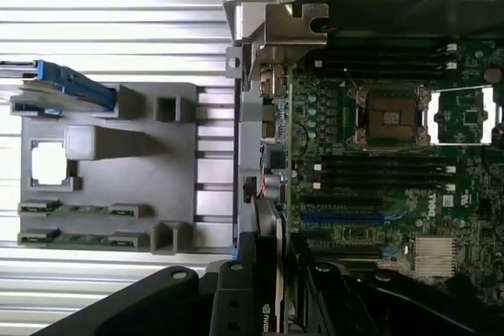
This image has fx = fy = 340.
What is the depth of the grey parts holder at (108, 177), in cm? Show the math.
Real size ≈ 21.9 cm
Edges: (22, 162), (195, 167)
Apparent size = √((195 - 22)² + (167 - 162)²) = 173 px
Distance = focal length × real size / apparent size = 340 × 21.9 / 173 = 43.0 cm
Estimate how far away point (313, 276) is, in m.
0.11
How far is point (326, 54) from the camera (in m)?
0.39
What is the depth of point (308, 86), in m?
0.40
